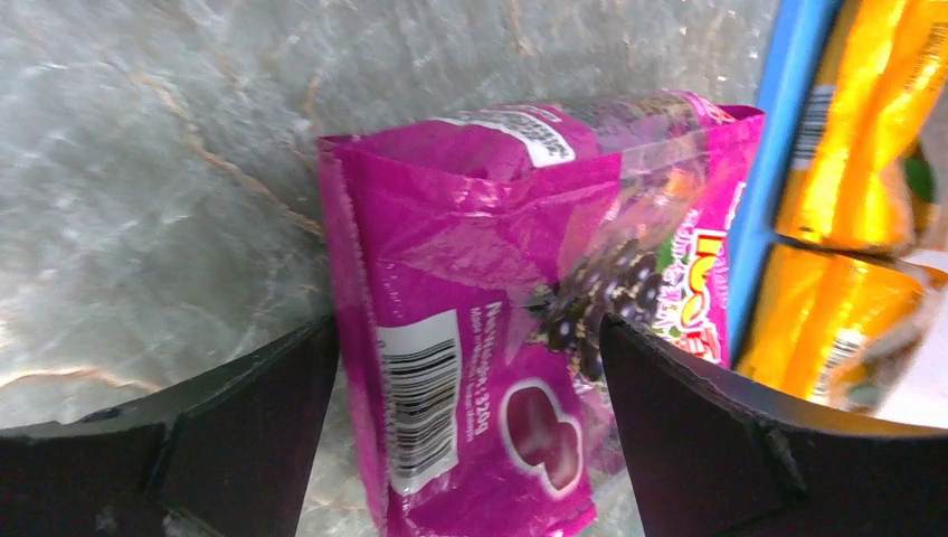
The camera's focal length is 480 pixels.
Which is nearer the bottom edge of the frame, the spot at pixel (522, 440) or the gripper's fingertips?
the spot at pixel (522, 440)
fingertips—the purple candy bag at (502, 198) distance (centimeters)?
5.8
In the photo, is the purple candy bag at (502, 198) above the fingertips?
yes
